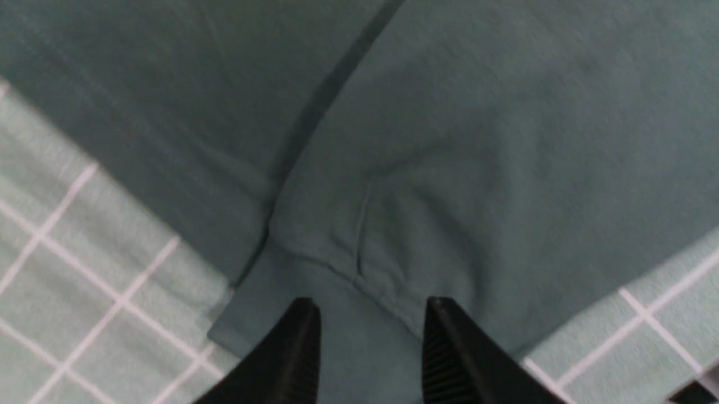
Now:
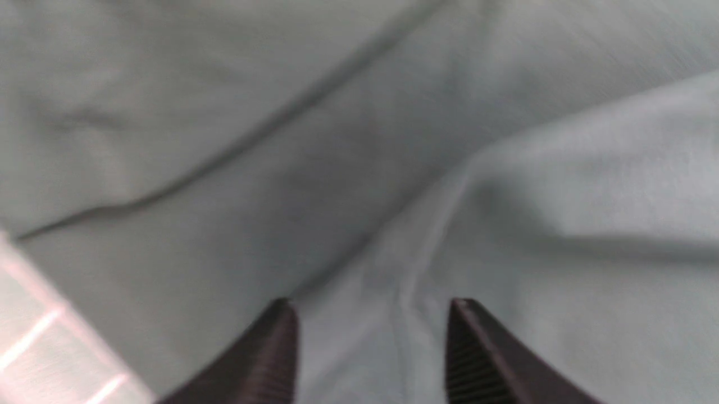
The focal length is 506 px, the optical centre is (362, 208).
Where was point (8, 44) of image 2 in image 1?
out of view
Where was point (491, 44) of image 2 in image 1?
out of view
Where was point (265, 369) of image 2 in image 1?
on the gripper
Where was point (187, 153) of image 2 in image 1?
out of view
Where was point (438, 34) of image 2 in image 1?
out of view
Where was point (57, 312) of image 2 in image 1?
out of view
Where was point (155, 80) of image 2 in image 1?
out of view
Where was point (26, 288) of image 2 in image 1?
out of view
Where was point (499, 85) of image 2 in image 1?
out of view
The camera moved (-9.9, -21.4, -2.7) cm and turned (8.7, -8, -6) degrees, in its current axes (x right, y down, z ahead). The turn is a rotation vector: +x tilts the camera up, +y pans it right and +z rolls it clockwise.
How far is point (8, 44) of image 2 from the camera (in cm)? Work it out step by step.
Match in image 1: out of view, so can't triangulate
Depth ≈ 19.9 cm
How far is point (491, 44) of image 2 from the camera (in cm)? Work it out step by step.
Match in image 1: out of view, so can't triangulate
Depth ≈ 15.2 cm
